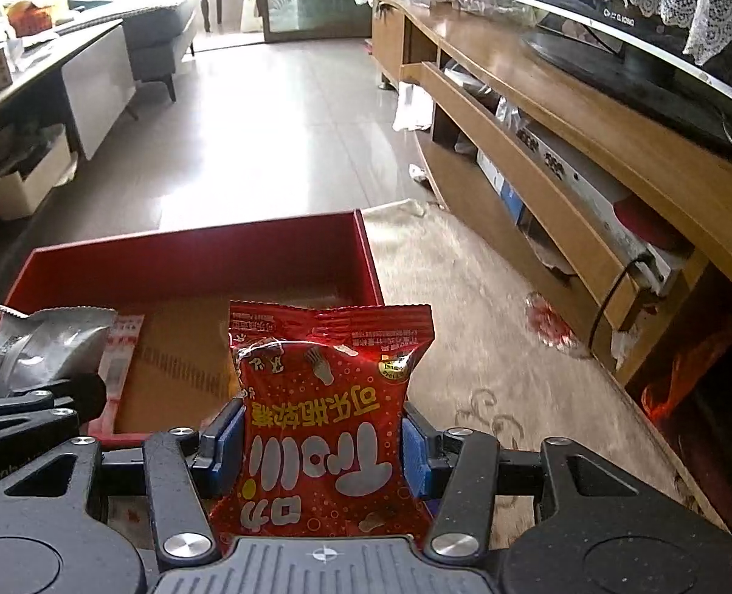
1. Hey, which is nearer the camera, the point at column 286, row 392 or the point at column 217, row 150?
The point at column 286, row 392
2. depth of the point at column 351, row 64
192.3 centimetres
3. Which is the closer of the two, the point at column 546, row 238 or the point at column 154, row 135?
The point at column 546, row 238
4. How far is the point at column 47, row 429 from where the picture was taken?
9.9 centimetres
